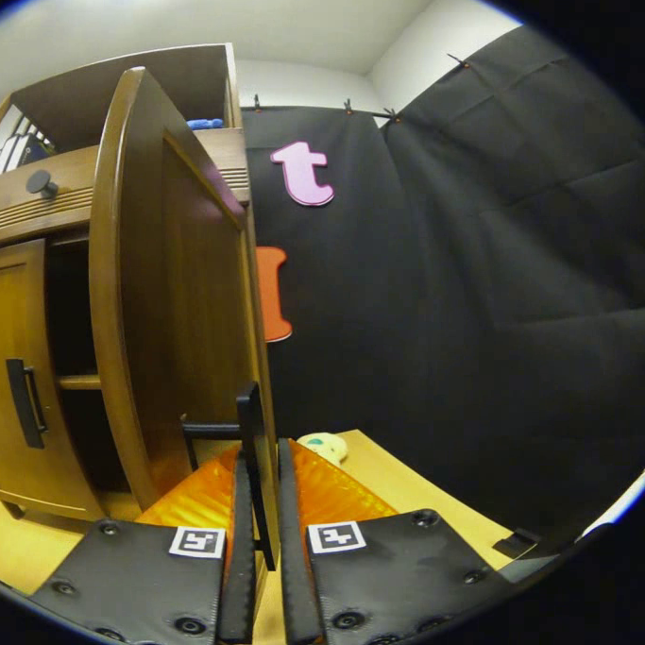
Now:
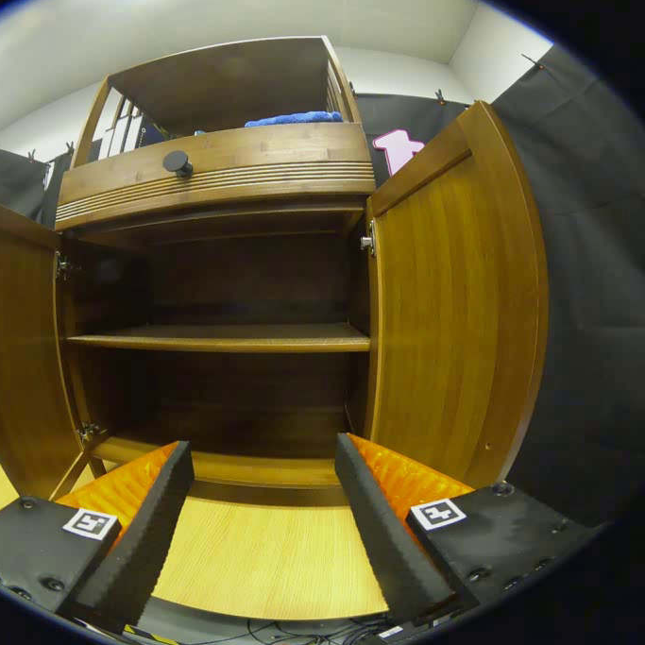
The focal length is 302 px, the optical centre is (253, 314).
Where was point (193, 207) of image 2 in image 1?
[60, 230]
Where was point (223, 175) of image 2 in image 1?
[86, 194]
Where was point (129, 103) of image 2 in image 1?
[27, 121]
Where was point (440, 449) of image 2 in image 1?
hidden
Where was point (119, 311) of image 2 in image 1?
hidden
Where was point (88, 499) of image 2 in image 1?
on the gripper
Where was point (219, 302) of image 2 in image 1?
hidden
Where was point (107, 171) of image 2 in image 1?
out of view
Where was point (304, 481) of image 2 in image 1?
hidden
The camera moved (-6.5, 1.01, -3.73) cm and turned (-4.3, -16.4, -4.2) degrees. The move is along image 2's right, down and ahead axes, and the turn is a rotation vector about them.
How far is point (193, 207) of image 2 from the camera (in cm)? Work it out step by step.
Same point in image 1: (60, 230)
Lens distortion: too large to triangulate
Estimated depth ≈ 42.7 cm
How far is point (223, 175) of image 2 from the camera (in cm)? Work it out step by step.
Same point in image 1: (86, 194)
Lens distortion: too large to triangulate
Estimated depth ≈ 40.5 cm
